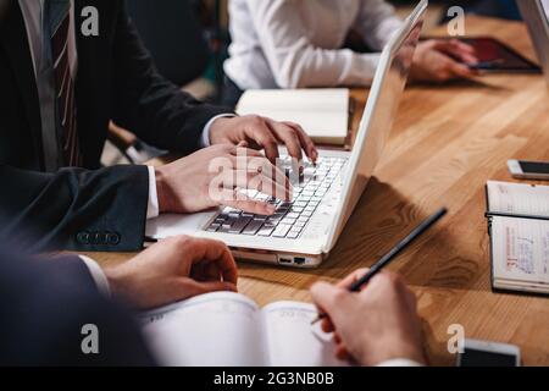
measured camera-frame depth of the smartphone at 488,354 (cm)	103.7
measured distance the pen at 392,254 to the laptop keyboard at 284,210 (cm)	22.0
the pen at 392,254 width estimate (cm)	0.8
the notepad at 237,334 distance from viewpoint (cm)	101.9
